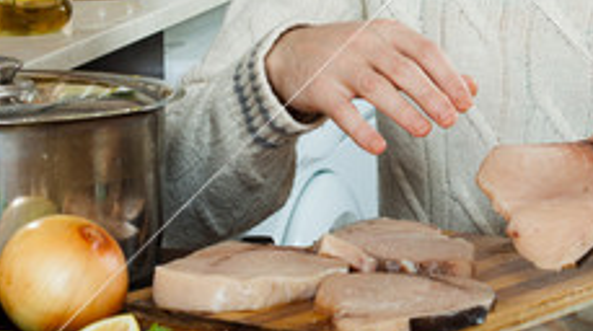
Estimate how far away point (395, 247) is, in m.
1.141
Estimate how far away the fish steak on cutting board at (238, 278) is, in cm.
107.5
